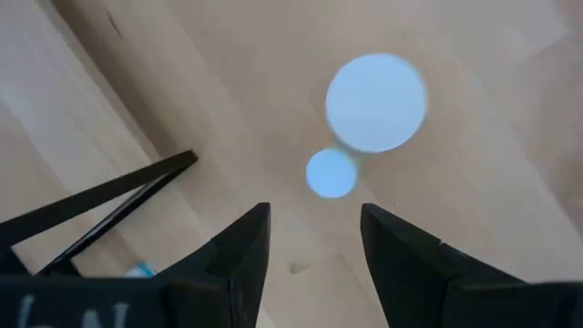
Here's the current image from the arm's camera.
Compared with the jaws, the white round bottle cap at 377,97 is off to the right.
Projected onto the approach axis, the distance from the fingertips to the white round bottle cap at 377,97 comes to 1.6 in.
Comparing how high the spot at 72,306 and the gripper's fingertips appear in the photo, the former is lower.
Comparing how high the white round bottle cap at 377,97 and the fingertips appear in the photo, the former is higher.
